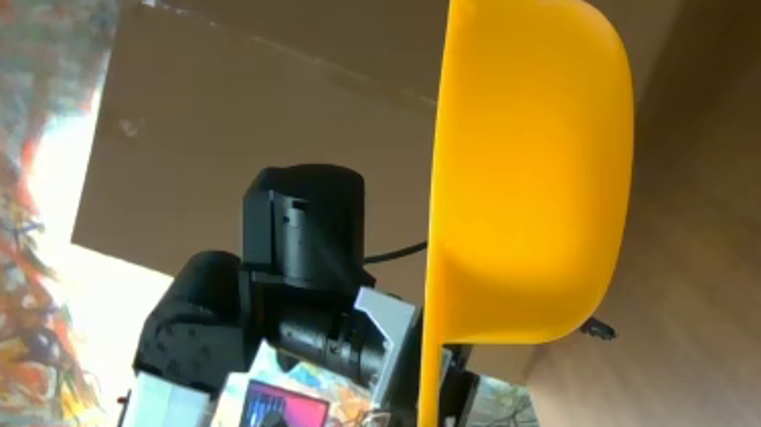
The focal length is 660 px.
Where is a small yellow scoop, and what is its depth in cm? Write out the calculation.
Location: (533, 152)
Edges: (430, 221), (620, 236)
Size in pixels = √((620 - 430)² + (236 - 221)²) = 191 px
Actual size ≈ 3.0 cm
Depth = focal length · actual size / size in pixels = 660 · 3.0 / 191 = 10.4 cm
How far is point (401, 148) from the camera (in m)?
1.00
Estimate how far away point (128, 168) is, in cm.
99.0
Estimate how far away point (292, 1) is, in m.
0.93
